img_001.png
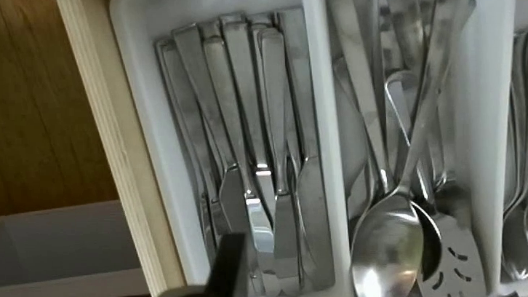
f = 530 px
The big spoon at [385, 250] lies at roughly 39.3 centimetres from the camera.
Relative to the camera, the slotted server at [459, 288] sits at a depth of 40.8 centimetres.
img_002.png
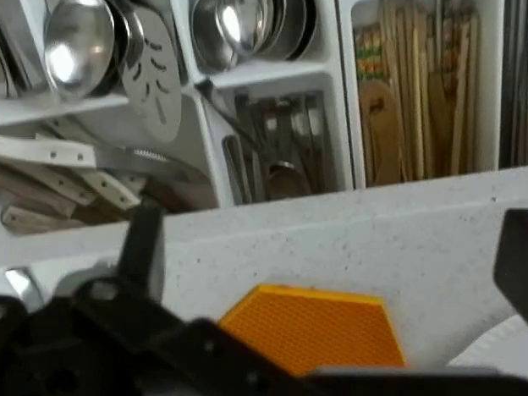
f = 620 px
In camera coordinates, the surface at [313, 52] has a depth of 51.7 centimetres.
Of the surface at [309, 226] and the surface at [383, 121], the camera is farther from the surface at [383, 121].
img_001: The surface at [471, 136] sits 38.7 centimetres from the camera.
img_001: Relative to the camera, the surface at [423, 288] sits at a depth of 41.0 centimetres.
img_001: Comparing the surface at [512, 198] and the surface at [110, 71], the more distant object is the surface at [512, 198].
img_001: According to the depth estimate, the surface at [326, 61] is 34.4 centimetres from the camera.
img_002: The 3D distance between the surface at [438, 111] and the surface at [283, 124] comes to 13.8 centimetres.
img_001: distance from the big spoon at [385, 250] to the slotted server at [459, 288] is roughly 7.3 centimetres
